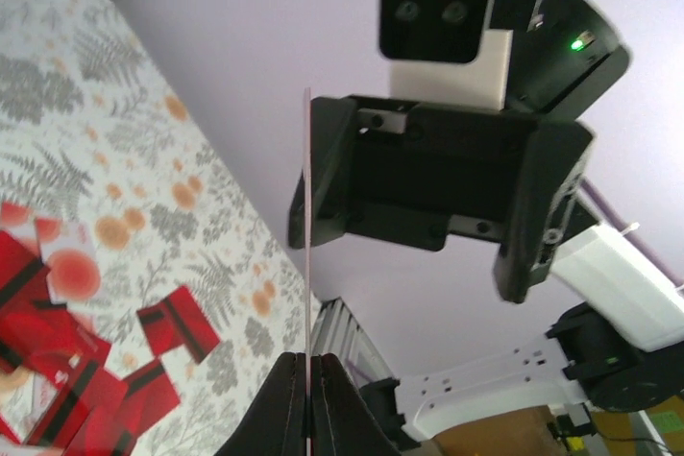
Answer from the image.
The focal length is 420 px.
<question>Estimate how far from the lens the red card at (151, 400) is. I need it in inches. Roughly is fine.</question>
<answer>16 in.</answer>
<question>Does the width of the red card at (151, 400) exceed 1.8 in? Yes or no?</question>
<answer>Yes.</answer>
